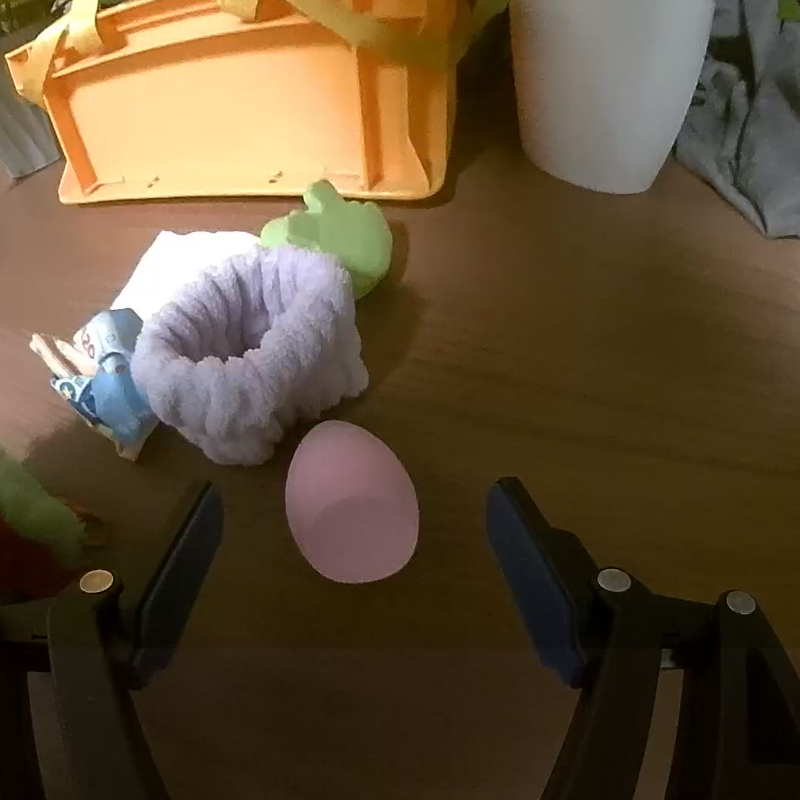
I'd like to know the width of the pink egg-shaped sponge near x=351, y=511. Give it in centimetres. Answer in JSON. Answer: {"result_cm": 3.8}
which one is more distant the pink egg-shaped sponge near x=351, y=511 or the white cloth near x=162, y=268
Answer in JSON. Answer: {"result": "white cloth"}
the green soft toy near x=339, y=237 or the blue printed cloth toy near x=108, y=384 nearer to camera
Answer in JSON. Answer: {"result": "blue printed cloth toy"}
